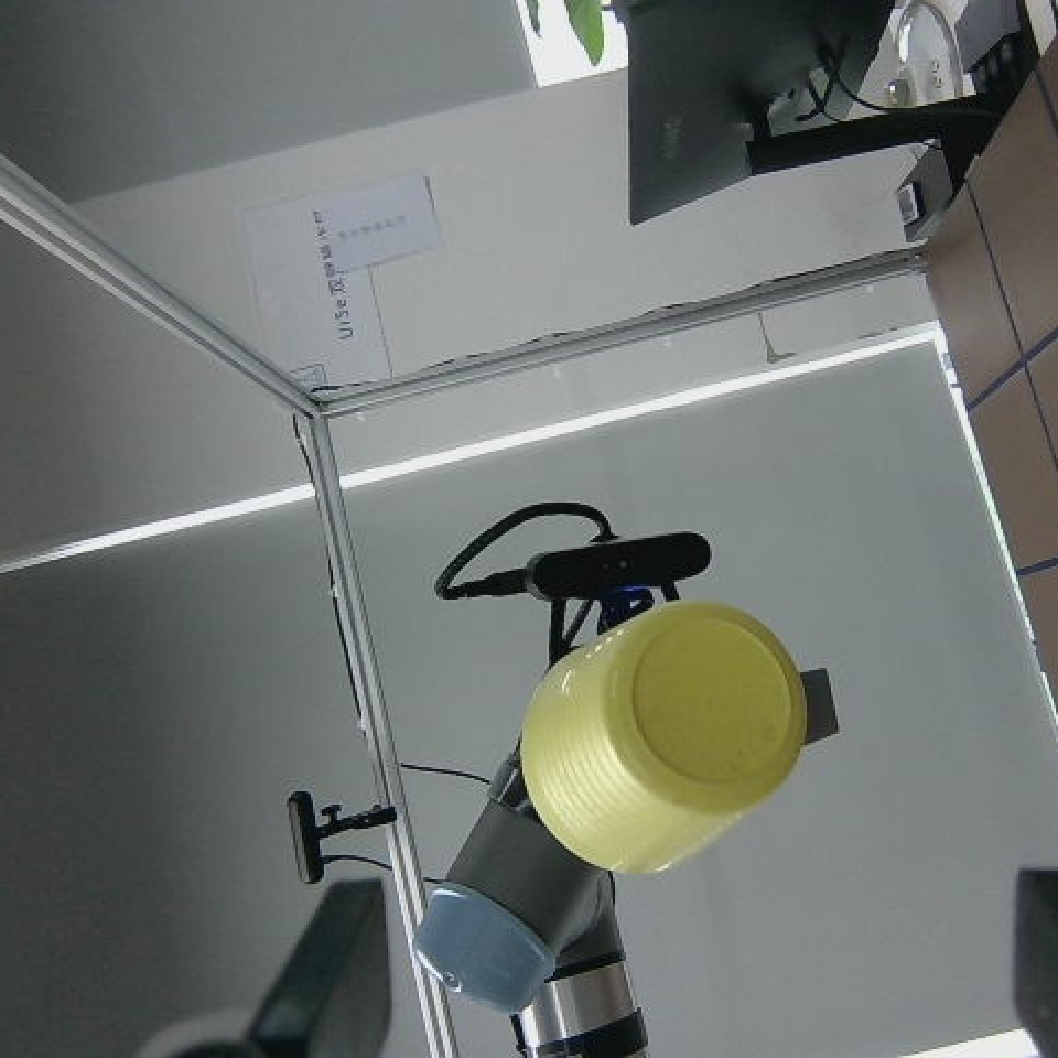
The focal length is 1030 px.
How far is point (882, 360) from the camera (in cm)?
254.8
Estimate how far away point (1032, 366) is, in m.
1.206
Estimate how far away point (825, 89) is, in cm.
128.6
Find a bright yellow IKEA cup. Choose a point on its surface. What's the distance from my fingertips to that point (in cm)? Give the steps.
Where the fingertips would meet: at (694, 898), depth ~ 16.0 cm
Bright yellow IKEA cup: at (666, 726), depth ~ 30.1 cm
Ahead = object depth - fingertip depth = 30.1 - 16.0 = 14.1 cm
Right of the fingertips ~ 0.2 cm
Down from the fingertips ~ 0.0 cm
Straight-line distance = sqrt(ahead**2 + right**2 + down**2) = sqrt(14.1**2 + 0.2**2 + 0.0**2) = 14.1 cm
